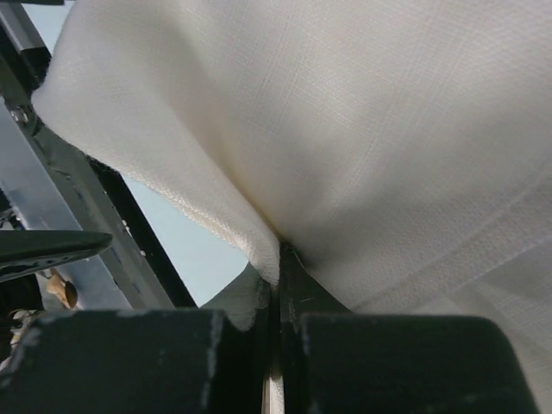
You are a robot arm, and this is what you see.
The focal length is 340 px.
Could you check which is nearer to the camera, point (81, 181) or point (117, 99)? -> point (117, 99)
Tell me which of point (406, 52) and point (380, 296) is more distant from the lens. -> point (380, 296)
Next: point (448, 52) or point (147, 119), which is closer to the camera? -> point (448, 52)
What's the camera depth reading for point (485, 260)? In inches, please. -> 3.6
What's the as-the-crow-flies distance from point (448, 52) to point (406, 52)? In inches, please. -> 0.4
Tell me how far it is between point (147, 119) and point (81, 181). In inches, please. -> 8.7
